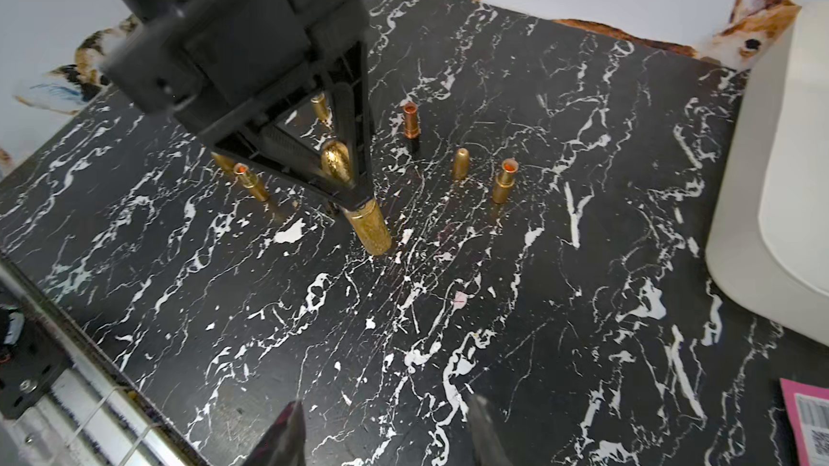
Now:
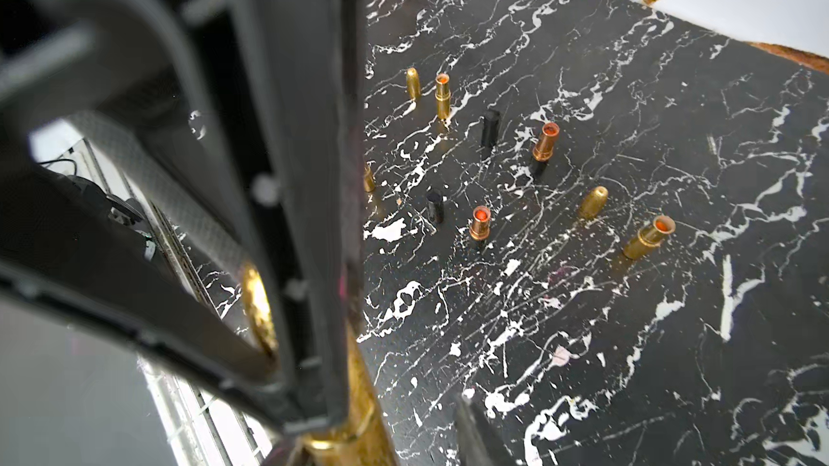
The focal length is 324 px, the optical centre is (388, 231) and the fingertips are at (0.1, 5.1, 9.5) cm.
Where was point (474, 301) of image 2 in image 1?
[380, 274]
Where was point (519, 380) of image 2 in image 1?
[430, 331]
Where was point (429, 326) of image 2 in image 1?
[343, 309]
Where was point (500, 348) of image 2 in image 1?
[409, 309]
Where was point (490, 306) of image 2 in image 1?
[394, 275]
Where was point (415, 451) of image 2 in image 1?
[349, 430]
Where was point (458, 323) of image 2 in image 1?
[368, 299]
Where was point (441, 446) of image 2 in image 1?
[373, 415]
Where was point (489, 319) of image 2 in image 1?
[396, 287]
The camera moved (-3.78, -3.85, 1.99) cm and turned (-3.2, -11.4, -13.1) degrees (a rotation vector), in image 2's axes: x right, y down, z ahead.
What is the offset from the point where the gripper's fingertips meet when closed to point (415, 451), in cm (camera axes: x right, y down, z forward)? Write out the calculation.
In image 1: (349, 430)
Lens distortion: small
Corrected for the turn = (349, 430) rotated by (3.2, 11.4, 13.1) degrees = (373, 397)
Shift in y = 397 - 451 = -54 px
Pixels from centre = 397 - 231 = 166 px
Depth = (focal length * move down - pixels from centre * move ahead) / shift = (324 * (-3.85) - 166 * 1.99) / (-54) = (-1247.4 - 330.34) / (-54) = -1577.74 / (-54) = 29.2 cm
Right of the camera ~ 2.4 cm
Down from the camera ~ 18.6 cm
From the fingertips = (right, down, depth) - fingertips = (2.4, 18.6, 29.2) - (0.1, 5.1, 9.5) = (2.3, 13.5, 19.7) cm
Between the fingers? no
